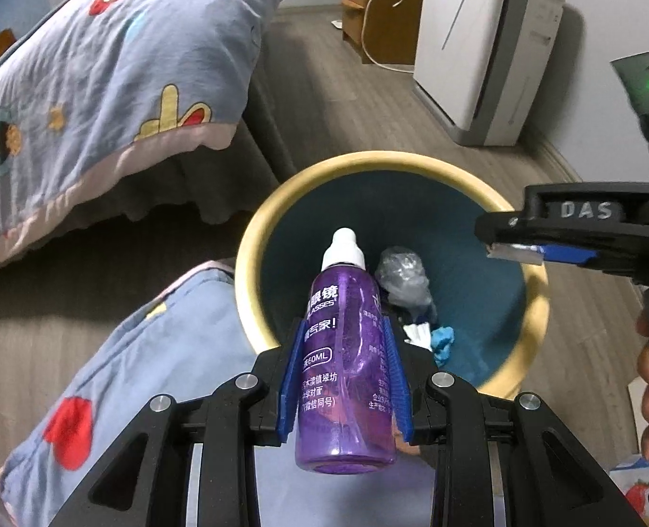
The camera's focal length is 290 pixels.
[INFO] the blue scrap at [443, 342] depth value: 352 mm
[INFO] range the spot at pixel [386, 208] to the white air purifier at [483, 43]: 551 mm
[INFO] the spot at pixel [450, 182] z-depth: 276 mm
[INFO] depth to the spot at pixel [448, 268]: 354 mm
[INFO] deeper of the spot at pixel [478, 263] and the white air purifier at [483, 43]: the white air purifier at [483, 43]
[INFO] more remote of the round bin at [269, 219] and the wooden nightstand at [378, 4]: the wooden nightstand
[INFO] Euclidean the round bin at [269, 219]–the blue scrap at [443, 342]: 267 mm
